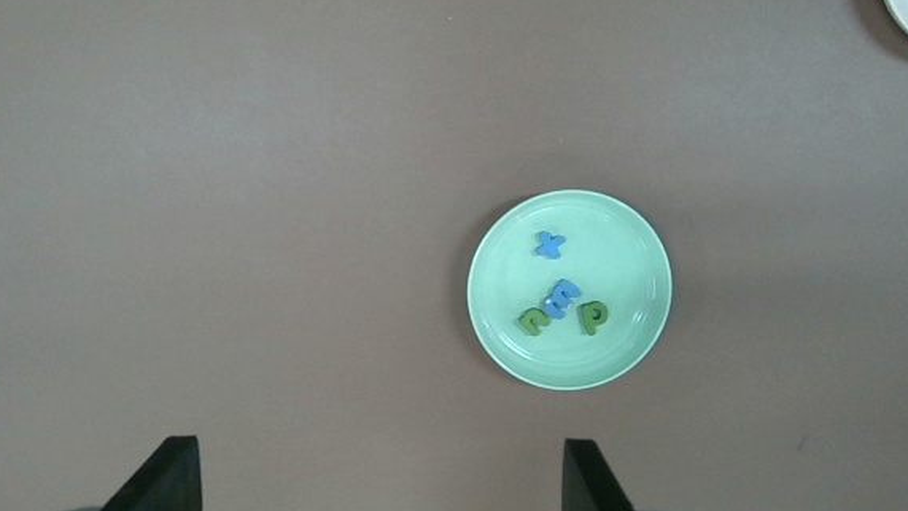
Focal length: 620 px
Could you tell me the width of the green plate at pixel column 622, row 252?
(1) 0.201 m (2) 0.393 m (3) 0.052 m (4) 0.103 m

1

